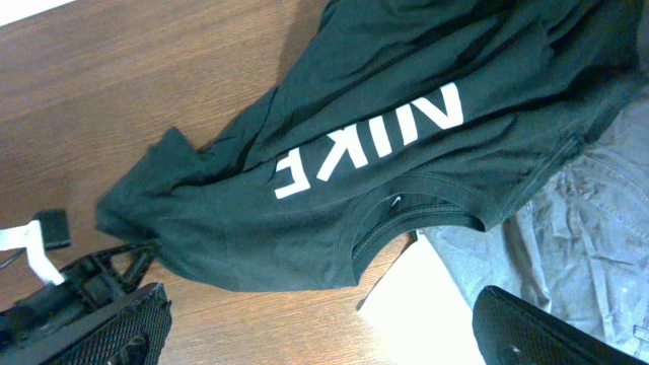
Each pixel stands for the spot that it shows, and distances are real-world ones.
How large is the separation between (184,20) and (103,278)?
1.185 feet

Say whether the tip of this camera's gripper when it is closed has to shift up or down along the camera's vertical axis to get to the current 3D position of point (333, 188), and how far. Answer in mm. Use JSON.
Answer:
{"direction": "up", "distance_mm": 27}

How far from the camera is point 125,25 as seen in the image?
0.48m

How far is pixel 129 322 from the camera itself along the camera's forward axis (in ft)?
0.25

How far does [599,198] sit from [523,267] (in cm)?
11.2

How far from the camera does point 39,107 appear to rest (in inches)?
19.02

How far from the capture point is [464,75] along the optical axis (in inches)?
14.84

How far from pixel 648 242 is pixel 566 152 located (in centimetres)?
12.5

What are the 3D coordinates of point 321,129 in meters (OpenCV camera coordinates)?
(0.000, -0.063, 0.398)

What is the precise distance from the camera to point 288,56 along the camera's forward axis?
0.45m

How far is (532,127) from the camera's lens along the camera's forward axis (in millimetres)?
368

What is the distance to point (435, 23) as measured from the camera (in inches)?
15.72

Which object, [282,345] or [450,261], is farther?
[282,345]

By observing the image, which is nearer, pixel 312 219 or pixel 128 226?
pixel 312 219

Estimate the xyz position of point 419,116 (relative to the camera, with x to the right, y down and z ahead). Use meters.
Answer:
(0.113, -0.076, 0.379)

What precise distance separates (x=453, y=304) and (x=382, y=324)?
90 mm

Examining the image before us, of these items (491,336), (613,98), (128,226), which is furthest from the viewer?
(128,226)

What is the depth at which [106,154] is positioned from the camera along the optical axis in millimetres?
465

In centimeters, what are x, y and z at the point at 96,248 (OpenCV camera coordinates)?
(-31.2, 9.4, 45.3)

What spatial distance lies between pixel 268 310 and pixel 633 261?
16.44 inches

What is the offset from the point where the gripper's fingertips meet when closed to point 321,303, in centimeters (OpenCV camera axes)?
(0.1, 12.0, 32.2)

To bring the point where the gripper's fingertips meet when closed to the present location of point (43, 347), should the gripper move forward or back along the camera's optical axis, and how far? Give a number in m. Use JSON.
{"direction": "back", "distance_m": 0.036}

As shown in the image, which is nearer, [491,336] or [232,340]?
[491,336]

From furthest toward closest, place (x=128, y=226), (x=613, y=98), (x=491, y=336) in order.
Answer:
(x=128, y=226) > (x=613, y=98) > (x=491, y=336)

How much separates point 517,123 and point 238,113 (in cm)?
34.7

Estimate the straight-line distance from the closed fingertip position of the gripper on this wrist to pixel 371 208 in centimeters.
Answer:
29.1

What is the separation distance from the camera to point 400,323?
40.6cm
